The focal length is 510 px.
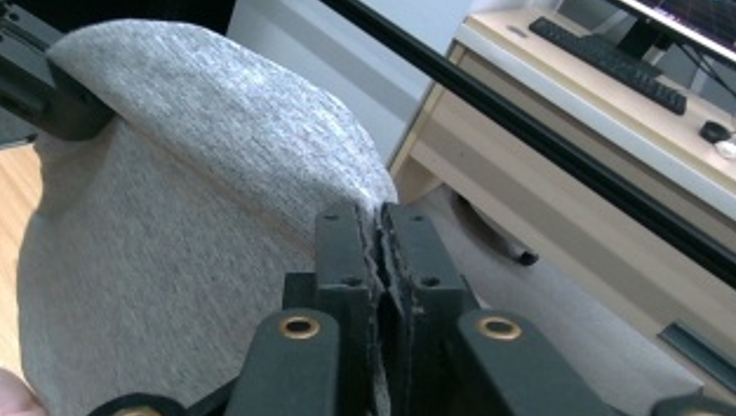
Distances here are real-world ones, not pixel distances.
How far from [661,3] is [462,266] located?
912 millimetres

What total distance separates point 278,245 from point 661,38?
1719 mm

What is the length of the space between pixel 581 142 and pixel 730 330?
51.2cm

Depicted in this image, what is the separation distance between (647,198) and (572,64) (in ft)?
1.642

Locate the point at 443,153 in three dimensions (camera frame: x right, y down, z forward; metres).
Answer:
(0.203, -0.149, 1.433)

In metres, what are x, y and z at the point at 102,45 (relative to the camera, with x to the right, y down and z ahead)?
(-0.083, -0.050, 0.152)

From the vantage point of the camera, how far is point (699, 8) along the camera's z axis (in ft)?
4.401

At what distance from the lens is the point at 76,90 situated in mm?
154

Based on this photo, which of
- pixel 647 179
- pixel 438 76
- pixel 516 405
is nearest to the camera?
pixel 516 405

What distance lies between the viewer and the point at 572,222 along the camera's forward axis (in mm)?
1284

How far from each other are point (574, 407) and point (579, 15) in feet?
5.894

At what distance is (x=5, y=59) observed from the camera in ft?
0.457

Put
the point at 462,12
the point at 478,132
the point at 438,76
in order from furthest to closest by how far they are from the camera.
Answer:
the point at 478,132 > the point at 462,12 > the point at 438,76

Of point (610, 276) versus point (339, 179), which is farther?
point (610, 276)

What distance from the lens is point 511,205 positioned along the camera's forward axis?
136.3 centimetres

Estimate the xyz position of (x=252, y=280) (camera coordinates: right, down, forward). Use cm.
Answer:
(-3.1, 1.9, 13.3)

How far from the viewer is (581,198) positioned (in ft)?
4.120

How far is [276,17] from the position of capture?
5.138 feet

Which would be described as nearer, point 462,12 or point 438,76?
point 438,76

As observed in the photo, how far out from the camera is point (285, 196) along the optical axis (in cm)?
12.6

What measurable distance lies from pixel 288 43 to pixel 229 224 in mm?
1543

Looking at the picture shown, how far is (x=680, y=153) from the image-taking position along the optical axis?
3.613ft

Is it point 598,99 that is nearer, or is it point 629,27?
point 598,99
